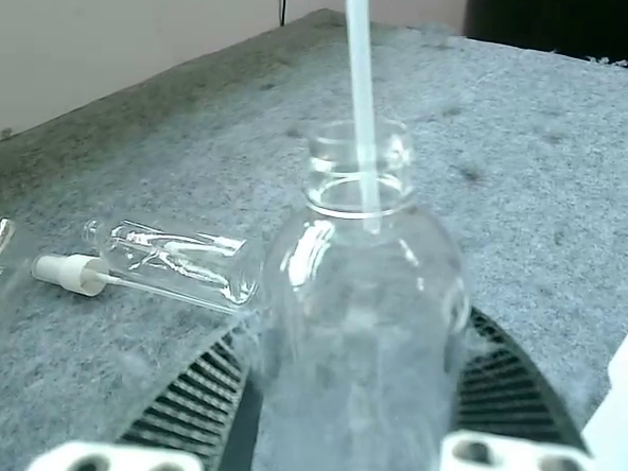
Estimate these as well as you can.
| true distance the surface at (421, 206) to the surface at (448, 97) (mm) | 189 |
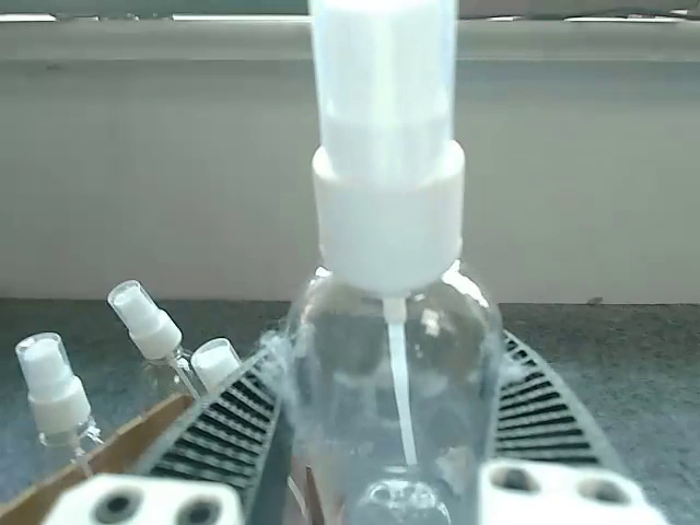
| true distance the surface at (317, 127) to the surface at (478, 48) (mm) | 148 |
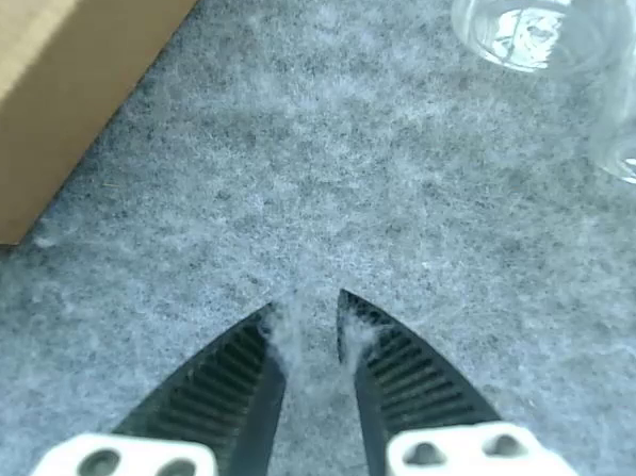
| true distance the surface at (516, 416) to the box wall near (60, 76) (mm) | 141 |
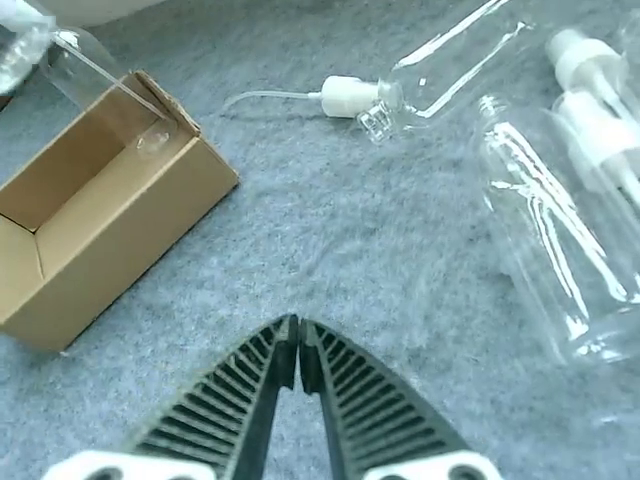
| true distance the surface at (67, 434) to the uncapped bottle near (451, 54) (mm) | 290 |
